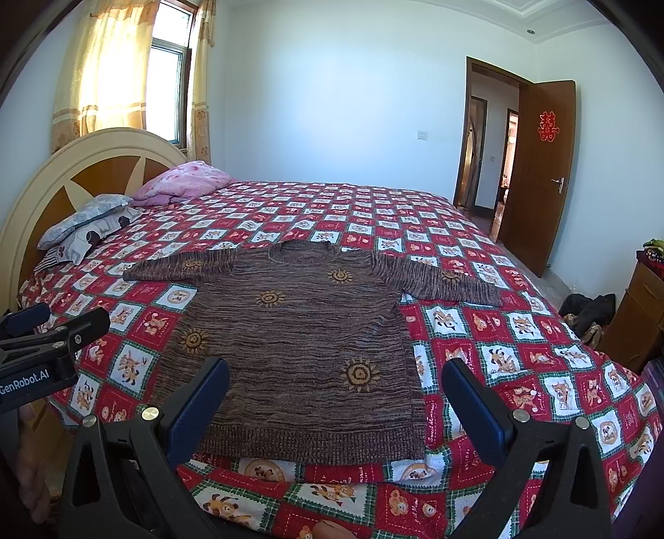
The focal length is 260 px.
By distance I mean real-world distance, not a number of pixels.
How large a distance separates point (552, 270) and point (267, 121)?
3.121 m

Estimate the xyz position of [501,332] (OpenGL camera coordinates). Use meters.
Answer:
(0.309, -0.087, -0.394)

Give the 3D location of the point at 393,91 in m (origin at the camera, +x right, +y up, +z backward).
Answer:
(0.548, 1.835, -1.843)

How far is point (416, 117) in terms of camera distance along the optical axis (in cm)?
196.0

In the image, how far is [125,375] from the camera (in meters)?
0.290

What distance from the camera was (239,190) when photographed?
1386 millimetres

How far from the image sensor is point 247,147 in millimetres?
2187

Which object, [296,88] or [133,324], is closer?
[133,324]

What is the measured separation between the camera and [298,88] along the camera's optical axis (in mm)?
1876

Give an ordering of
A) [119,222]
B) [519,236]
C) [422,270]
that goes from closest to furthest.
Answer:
[422,270], [119,222], [519,236]

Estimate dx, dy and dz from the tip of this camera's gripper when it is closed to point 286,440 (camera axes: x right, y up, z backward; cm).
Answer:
(-5.8, -14.8, -13.0)

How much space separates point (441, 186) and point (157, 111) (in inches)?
104.01

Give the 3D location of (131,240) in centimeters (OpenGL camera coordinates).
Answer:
(-76.6, 17.1, -72.3)

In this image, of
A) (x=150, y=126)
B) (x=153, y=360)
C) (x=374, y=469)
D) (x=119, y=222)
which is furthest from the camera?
(x=150, y=126)

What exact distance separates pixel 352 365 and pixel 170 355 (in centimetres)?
28.5

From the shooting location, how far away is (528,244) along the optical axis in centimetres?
204.8

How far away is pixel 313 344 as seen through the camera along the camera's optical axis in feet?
1.231

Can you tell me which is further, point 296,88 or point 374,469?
point 296,88

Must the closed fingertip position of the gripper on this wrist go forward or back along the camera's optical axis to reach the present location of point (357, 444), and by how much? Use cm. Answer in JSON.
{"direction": "forward", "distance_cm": 13.1}

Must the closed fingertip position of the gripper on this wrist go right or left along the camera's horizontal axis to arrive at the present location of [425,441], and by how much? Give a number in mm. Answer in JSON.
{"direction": "right", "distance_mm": 110}

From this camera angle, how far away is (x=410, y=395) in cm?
30.6

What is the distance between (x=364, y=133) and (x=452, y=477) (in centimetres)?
251.8

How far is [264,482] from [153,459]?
0.250 metres

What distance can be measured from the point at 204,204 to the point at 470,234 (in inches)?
47.86

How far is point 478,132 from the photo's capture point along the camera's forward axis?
312.5cm

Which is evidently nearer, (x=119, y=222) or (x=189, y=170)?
(x=119, y=222)

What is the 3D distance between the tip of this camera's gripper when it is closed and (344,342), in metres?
0.254
